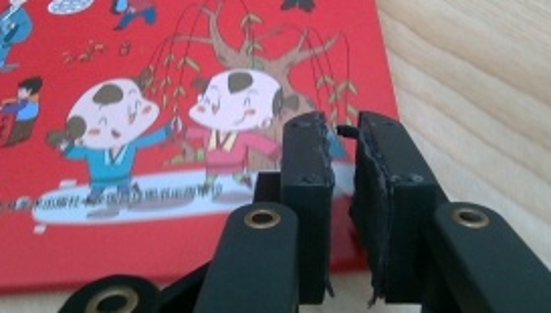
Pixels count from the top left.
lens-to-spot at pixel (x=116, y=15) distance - 16 cm
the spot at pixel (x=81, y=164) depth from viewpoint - 13 cm
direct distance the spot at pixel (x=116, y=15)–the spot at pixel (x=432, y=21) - 11 cm
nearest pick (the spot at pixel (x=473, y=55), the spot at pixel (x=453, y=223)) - The spot at pixel (x=453, y=223)
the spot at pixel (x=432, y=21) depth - 15 cm
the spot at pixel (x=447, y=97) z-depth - 13 cm
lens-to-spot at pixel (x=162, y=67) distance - 14 cm
